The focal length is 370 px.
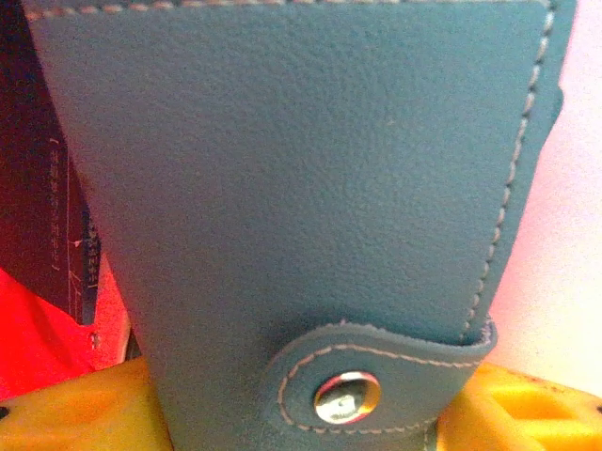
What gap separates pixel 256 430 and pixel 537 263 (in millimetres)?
97

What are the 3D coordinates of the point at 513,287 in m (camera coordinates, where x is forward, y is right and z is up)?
(0.117, 0.068, -0.019)

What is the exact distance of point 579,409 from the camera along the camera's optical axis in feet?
0.204

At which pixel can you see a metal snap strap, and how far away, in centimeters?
[346,396], 5.8 centimeters

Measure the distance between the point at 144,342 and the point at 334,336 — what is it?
3.3 cm

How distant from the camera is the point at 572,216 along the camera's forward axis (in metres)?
0.106

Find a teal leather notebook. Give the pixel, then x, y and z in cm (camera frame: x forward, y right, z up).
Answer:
(301, 188), at (4.9, 0.0, 0.5)

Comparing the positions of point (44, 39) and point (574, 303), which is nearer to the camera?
point (44, 39)

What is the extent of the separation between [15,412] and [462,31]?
0.089 m

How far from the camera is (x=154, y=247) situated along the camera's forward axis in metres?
0.053

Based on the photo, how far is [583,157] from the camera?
0.337 feet

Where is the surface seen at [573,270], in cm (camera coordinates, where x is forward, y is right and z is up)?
(10.8, 8.1, -1.2)

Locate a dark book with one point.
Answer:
(47,188)

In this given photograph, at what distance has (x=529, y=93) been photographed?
4.6cm

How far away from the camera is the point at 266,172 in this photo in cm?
4.8

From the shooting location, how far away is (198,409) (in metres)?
0.065

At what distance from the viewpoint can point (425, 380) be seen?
6.1 centimetres

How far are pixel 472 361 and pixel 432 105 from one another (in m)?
0.042

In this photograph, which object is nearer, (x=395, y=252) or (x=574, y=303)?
(x=395, y=252)

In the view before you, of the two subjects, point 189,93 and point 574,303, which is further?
point 574,303
